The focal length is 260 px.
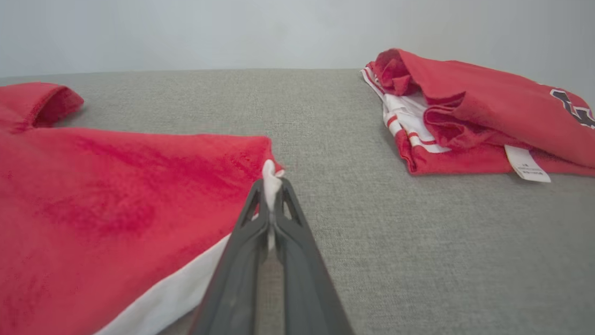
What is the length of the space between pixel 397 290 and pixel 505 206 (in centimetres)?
11.0

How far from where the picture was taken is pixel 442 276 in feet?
0.465

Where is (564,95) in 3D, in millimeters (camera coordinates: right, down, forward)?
(264, -71, 266)

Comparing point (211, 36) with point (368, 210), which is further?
point (211, 36)

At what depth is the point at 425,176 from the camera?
198mm

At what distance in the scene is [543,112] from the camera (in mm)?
217

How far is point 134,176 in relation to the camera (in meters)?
0.154

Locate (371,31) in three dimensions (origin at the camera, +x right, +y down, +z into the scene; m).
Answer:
(0.137, -0.254, 0.505)

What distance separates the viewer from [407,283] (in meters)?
0.137

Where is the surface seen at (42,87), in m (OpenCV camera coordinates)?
(-0.218, -0.069, 0.206)

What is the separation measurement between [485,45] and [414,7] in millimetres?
175

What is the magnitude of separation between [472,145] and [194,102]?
0.246 m

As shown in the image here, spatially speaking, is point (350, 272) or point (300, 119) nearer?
point (350, 272)

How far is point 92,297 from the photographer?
0.109 metres

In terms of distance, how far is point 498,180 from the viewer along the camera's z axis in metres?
0.202

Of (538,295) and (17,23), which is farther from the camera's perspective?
(17,23)

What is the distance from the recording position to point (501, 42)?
532mm

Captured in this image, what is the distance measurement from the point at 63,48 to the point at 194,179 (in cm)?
55.5

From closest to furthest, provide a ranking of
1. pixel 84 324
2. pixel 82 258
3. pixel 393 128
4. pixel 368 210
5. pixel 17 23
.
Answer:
pixel 84 324 → pixel 82 258 → pixel 368 210 → pixel 393 128 → pixel 17 23

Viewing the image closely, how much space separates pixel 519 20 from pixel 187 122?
630 mm

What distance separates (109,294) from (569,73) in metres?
0.860

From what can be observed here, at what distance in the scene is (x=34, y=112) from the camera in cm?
18.6

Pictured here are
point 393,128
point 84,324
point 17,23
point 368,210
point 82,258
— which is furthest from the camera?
point 17,23
